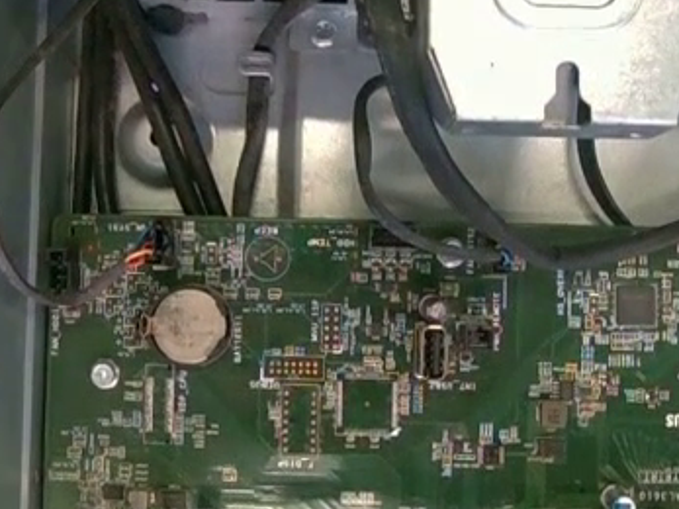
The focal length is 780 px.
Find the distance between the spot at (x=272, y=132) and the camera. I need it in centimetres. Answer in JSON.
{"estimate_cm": 23.2}

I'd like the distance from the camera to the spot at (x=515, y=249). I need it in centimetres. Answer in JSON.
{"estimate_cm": 18.7}

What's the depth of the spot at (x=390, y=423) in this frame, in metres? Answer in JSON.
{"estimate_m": 0.212}

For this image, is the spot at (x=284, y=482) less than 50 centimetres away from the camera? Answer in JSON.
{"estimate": true}

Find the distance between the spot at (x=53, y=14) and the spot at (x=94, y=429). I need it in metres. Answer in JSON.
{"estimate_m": 0.114}

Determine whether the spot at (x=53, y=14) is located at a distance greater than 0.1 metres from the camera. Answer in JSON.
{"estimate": true}

